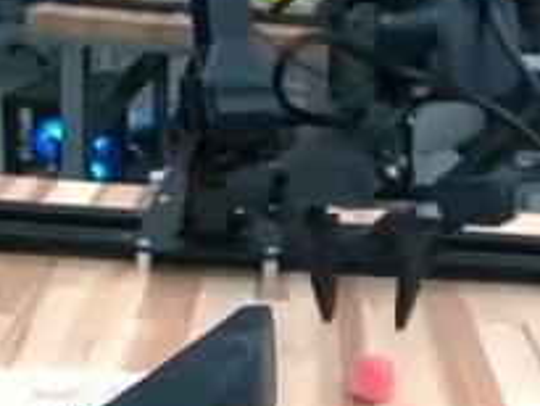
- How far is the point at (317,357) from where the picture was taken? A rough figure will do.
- 62cm
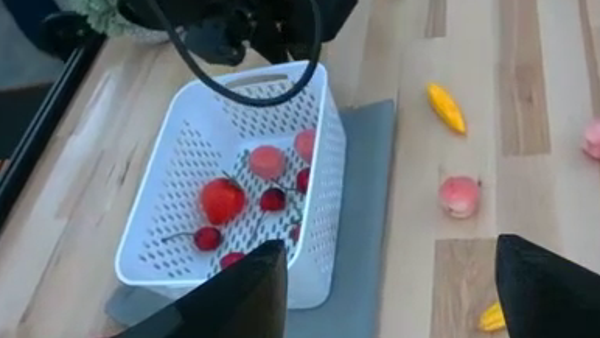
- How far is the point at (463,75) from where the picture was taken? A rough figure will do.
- 47cm
